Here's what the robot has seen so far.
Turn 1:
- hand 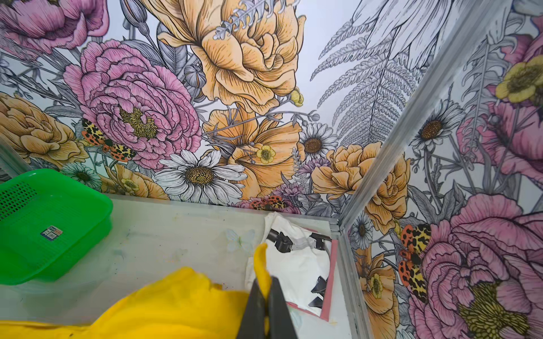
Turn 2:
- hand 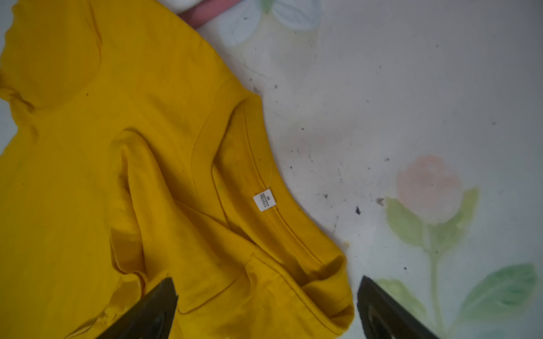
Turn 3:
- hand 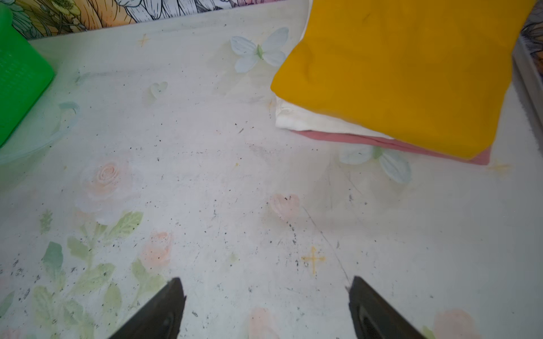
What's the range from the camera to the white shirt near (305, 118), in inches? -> 9.4 inches
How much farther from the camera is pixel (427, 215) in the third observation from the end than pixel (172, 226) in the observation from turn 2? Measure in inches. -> 9.4 inches
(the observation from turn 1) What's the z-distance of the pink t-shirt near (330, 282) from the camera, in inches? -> 21.6 inches
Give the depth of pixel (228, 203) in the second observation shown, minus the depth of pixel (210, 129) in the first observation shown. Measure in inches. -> -15.0 inches
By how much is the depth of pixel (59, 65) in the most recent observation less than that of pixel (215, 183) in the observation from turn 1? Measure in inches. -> 11.3 inches
